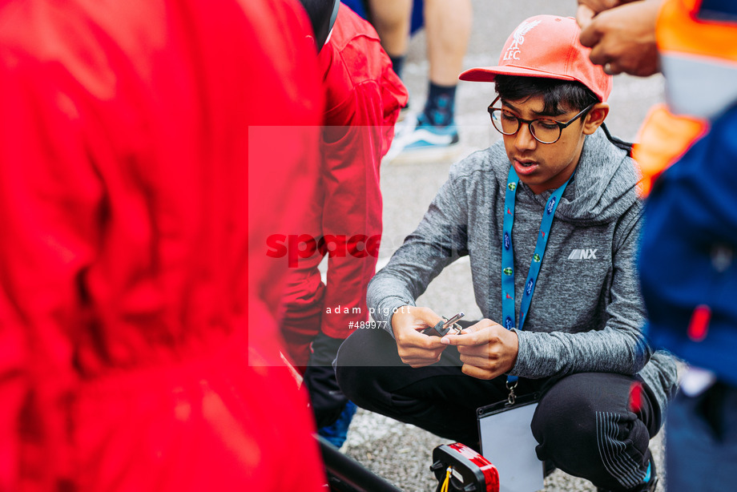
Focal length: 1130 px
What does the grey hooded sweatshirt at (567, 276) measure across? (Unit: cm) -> 49.6
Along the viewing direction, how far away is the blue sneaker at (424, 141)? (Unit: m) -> 3.002
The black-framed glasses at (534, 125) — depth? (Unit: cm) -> 192.2
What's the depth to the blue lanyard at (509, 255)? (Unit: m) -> 1.971
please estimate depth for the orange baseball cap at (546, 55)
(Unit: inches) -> 74.7
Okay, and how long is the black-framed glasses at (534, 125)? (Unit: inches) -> 6.1
